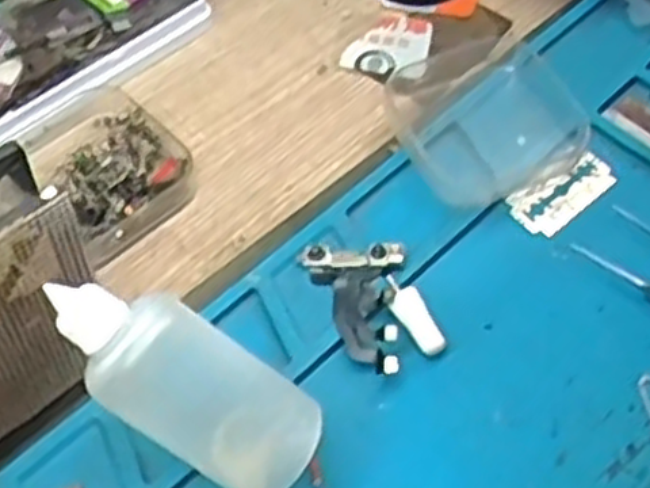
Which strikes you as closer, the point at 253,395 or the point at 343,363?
the point at 253,395

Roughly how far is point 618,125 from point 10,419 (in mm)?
235

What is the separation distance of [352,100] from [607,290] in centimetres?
12.6

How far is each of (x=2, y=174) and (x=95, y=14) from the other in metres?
0.161

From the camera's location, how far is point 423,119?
0.394 meters

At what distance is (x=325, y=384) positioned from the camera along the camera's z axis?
0.322 meters

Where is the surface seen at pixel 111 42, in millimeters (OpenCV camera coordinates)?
(-87, -82, 406)

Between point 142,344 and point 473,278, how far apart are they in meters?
0.125

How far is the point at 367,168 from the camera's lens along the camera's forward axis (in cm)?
37.9

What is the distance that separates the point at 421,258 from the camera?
1.114ft

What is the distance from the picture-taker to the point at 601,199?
356 millimetres

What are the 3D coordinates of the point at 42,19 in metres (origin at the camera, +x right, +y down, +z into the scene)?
(-0.117, -0.093, 0.414)

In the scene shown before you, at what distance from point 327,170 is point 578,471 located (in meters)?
0.142

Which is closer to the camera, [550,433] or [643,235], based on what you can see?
[550,433]

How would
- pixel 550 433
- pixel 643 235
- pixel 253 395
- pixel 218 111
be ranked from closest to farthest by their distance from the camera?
pixel 253 395
pixel 550 433
pixel 643 235
pixel 218 111

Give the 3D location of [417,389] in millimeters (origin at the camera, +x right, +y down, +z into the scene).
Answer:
(29, 46, 319)

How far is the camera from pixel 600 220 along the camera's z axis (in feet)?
1.145

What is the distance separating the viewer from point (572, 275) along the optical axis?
341 millimetres

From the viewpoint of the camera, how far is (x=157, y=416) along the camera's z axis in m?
0.272

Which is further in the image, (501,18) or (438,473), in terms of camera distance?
(501,18)

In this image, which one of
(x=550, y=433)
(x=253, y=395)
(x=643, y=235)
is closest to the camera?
(x=253, y=395)

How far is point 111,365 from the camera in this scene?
0.869 ft

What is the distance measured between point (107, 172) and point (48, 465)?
104mm
